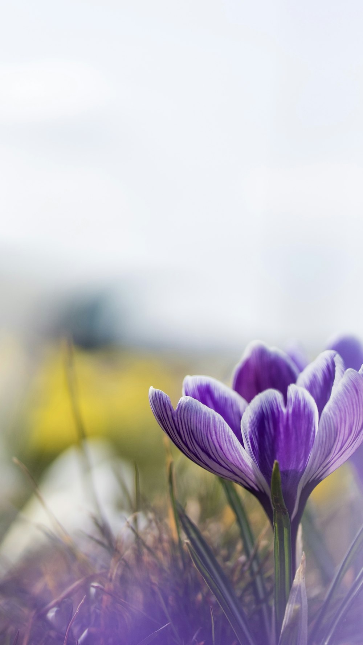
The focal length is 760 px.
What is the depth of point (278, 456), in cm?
22.4
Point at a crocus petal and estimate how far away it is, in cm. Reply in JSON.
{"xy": [281, 435], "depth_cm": 22.3}
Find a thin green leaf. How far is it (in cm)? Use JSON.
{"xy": [280, 547], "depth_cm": 22.5}
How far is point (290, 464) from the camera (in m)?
0.224
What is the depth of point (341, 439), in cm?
21.8
